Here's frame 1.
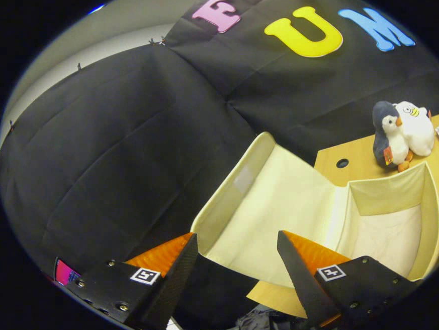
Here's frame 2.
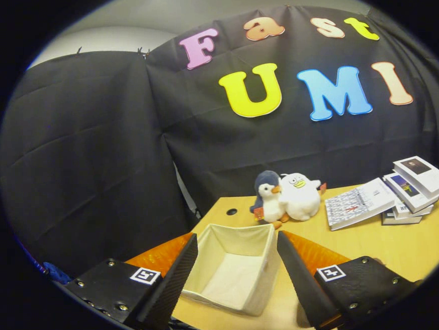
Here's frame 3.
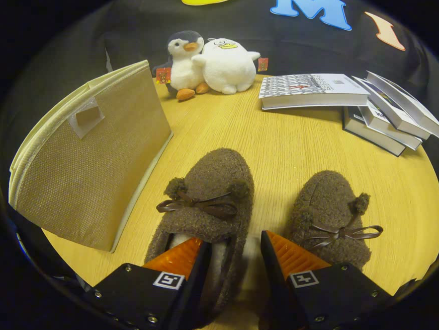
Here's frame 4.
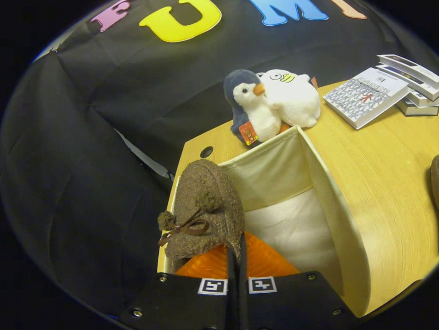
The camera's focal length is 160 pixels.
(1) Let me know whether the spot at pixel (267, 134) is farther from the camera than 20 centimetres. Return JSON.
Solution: {"result": true}
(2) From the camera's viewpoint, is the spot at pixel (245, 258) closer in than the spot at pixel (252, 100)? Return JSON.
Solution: {"result": true}
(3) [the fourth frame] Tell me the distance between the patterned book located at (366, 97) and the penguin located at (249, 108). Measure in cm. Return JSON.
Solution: {"result_cm": 32.2}
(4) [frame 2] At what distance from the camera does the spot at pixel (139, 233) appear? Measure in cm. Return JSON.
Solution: {"result_cm": 81.9}
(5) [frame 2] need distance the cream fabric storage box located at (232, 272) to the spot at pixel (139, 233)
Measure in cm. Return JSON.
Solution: {"result_cm": 66.0}
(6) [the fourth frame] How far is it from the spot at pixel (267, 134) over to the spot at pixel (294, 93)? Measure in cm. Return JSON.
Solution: {"result_cm": 13.6}
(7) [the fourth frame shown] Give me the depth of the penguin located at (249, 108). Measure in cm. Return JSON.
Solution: {"result_cm": 35.7}
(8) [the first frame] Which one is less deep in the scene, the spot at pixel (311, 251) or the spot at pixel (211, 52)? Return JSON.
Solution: {"result": "spot at pixel (311, 251)"}
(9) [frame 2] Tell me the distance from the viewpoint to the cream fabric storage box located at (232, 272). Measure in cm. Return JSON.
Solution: {"result_cm": 40.9}
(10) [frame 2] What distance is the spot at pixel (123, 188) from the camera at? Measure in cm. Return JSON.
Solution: {"result_cm": 79.4}
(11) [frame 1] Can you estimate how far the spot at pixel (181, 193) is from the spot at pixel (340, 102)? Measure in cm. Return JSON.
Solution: {"result_cm": 87.6}
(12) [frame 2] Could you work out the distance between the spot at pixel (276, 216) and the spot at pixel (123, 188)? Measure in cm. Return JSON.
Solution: {"result_cm": 78.3}
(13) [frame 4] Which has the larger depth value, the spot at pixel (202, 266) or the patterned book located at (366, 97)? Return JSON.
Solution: {"result": "patterned book located at (366, 97)"}
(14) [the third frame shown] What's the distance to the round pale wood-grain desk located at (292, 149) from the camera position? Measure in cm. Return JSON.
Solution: {"result_cm": 26.0}
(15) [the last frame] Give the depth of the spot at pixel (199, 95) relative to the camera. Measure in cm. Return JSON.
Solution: {"result_cm": 68.2}
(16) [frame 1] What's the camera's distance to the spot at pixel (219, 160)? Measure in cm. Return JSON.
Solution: {"result_cm": 79.5}
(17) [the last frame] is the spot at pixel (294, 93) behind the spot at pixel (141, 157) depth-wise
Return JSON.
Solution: {"result": false}
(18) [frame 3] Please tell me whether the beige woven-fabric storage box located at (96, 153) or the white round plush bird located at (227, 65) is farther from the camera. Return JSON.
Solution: {"result": "white round plush bird"}
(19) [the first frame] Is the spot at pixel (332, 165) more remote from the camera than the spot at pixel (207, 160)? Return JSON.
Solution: {"result": false}
